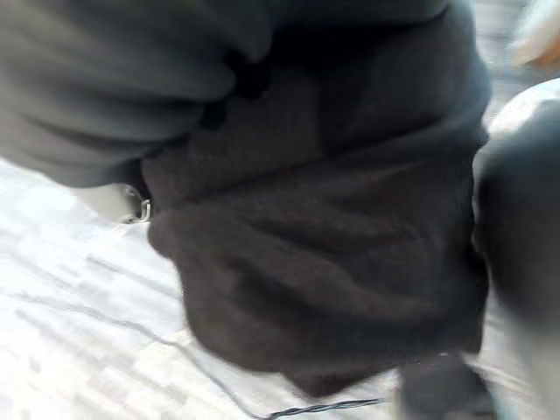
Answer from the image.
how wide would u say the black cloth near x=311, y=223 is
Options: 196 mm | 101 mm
101 mm
